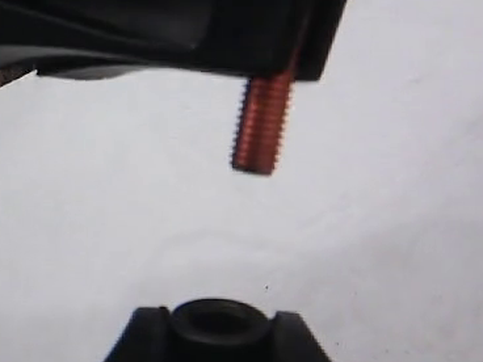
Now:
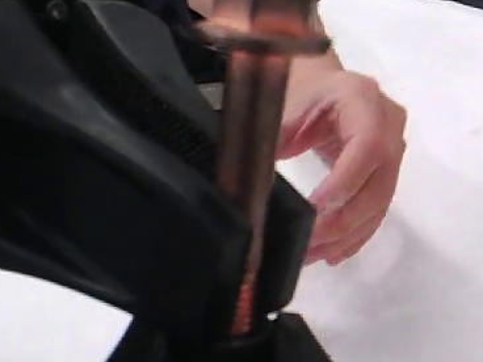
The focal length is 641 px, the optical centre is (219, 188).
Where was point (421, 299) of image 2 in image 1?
[358, 235]
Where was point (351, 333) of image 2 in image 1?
[289, 267]
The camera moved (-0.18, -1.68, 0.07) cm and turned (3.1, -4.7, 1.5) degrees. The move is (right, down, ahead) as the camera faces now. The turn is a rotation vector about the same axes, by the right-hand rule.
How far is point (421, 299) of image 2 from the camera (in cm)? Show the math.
Same point in image 1: (358, 235)
Lens distortion: small
With the camera's turn undone = (358, 235) rotated by (-3.1, 4.7, -1.5) degrees = (417, 267)
Parallax in y = 267 - 299 = -32 px
Pixels from centre = 267 - 188 = 79 px
Depth = (focal length * move down - pixels from centre * move ahead) / parallax = (641 * (-1.68) - 79 * 0.07) / (-32) = (-1076.88 - 5.53) / (-32) = -1082.41 / (-32) = 33.8 cm
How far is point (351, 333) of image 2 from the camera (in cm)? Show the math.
Same point in image 1: (289, 267)
Lens distortion: small
With the camera's turn undone = (289, 267) rotated by (-3.1, 4.7, -1.5) degrees = (346, 301)
Parallax in y = 301 - 333 = -32 px
Pixels from centre = 301 - 188 = 113 px
Depth = (focal length * move down - pixels from centre * move ahead) / parallax = (641 * (-1.68) - 113 * 0.07) / (-32) = (-1076.88 - 7.91) / (-32) = -1084.79 / (-32) = 33.9 cm
